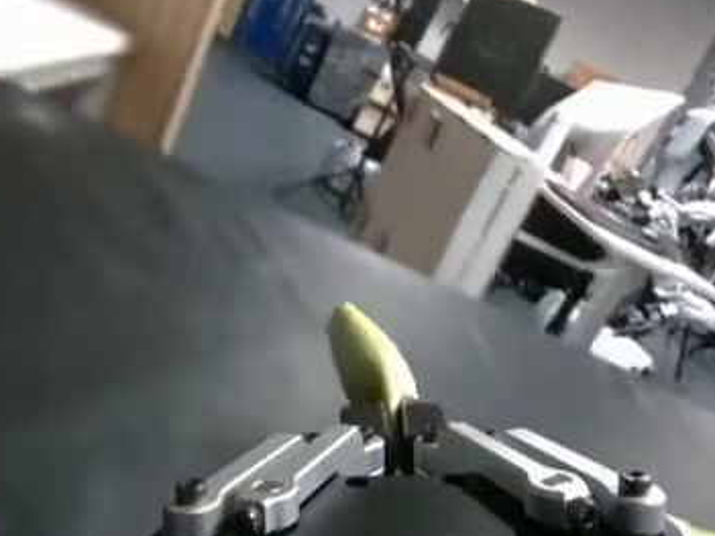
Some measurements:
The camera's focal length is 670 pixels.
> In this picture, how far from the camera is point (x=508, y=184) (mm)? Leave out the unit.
1229
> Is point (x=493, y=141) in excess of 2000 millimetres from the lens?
no
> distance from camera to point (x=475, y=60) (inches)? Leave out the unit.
85.4
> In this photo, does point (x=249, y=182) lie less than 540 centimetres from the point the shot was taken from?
yes
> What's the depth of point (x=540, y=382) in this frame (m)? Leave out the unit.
0.459
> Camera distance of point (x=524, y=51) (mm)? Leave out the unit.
2106
